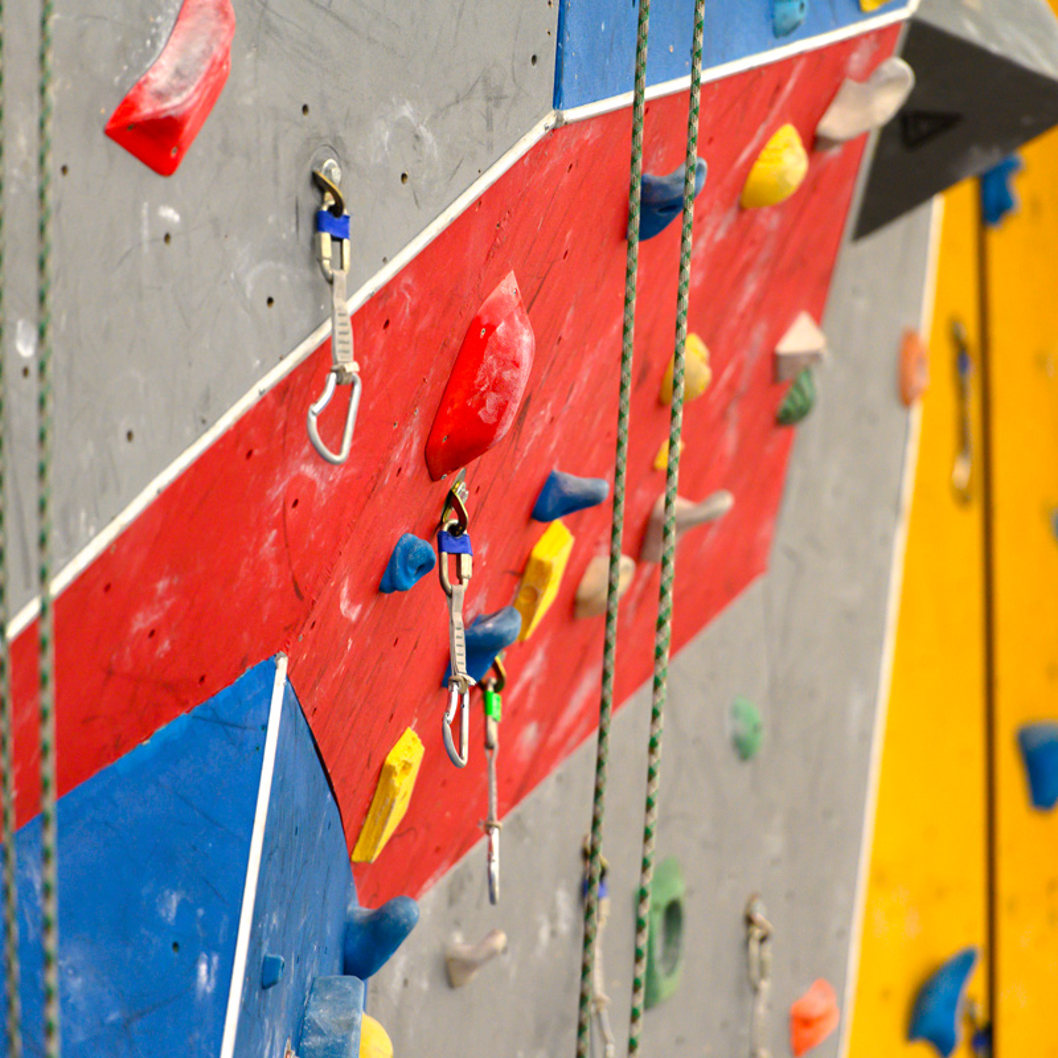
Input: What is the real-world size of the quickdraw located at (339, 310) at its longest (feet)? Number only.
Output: 0.8
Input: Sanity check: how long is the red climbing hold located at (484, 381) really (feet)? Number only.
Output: 0.6
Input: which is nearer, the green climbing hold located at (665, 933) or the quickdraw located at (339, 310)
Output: quickdraw
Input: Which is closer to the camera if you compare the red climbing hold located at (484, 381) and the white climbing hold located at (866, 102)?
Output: red climbing hold
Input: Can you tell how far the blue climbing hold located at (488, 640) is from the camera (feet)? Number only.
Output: 6.6
